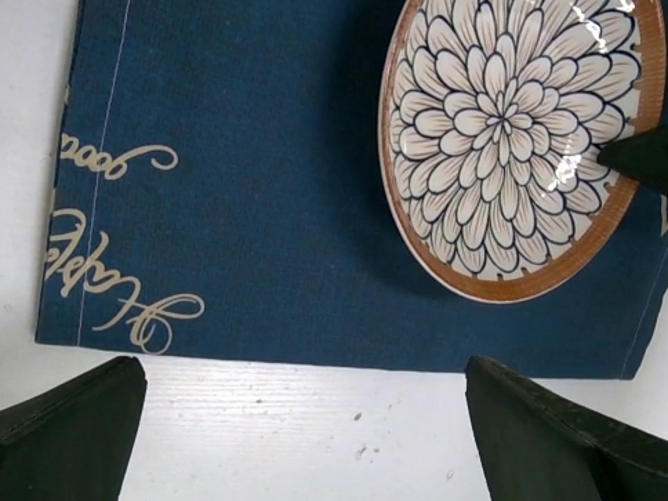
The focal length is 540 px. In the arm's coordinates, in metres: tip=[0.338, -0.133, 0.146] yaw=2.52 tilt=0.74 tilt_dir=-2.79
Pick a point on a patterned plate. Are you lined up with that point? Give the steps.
Patterned plate: pixel (521, 69)
Where the gripper would land, going straight down: (188, 271)
Offset right in the image: about 0.193 m
Offset up in the image: about 0.099 m
Image right, in the arm's axes = (cos(yaw), sin(yaw)) = (cos(2.52), sin(2.52)) = (-0.813, 0.582)
Image up, in the arm's axes = (-sin(yaw), cos(yaw)) = (-0.582, -0.813)
Move = offset right * image right + offset up * image up = 0.193 * (-0.813, 0.582) + 0.099 * (-0.582, -0.813) = (-0.215, 0.032) m
New position = tip + move = (0.338, -0.133) + (-0.215, 0.032) = (0.123, -0.101) m
Length of the move = sqrt((-0.215)^2 + 0.032^2) = 0.217 m
Lined up (within 0.02 m)? 0.217 >= 0.02, so no
